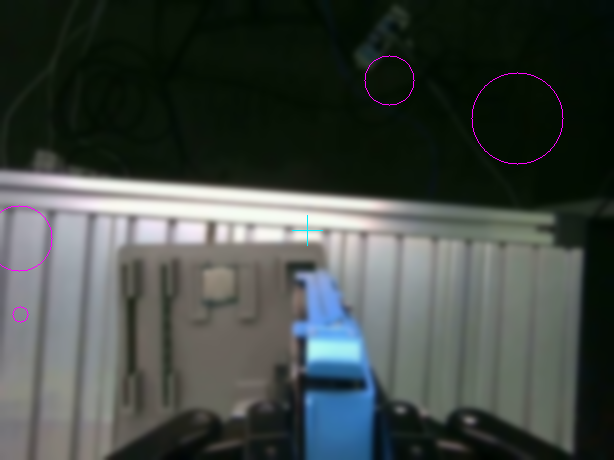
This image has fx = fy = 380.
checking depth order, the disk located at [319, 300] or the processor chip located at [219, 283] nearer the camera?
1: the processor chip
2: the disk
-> 2
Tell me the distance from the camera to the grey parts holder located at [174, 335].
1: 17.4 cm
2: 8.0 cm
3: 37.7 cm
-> 3
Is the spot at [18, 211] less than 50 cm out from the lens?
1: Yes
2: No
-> 1
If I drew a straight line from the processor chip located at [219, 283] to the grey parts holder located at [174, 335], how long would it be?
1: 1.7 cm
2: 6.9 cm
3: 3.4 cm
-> 2
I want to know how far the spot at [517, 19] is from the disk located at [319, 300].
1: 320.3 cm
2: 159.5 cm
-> 2
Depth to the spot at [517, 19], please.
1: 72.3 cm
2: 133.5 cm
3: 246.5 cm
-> 2
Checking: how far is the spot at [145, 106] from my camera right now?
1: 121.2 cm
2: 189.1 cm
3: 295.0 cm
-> 1
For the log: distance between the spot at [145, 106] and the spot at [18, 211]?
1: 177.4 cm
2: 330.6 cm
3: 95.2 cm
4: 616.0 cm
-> 3
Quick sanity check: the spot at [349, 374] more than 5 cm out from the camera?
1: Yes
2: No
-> 1
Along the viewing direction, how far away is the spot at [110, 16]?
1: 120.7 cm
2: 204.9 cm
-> 1
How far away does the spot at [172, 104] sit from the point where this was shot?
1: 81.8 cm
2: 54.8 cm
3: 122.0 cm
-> 3
